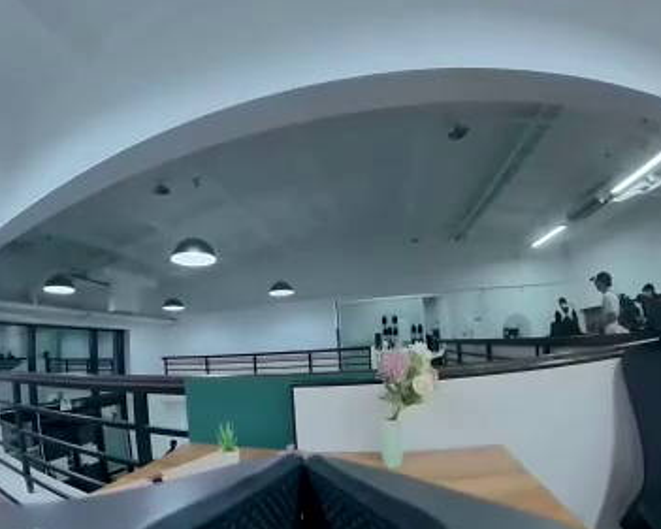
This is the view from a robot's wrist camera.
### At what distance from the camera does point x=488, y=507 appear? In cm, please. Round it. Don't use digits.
five centimetres

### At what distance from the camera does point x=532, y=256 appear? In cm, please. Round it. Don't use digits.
five hundred four centimetres

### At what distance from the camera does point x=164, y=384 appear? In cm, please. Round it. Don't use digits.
ninety-six centimetres

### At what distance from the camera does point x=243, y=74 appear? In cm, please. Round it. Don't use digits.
one hundred twenty-four centimetres

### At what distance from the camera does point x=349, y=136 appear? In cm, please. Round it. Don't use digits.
three hundred twenty-two centimetres

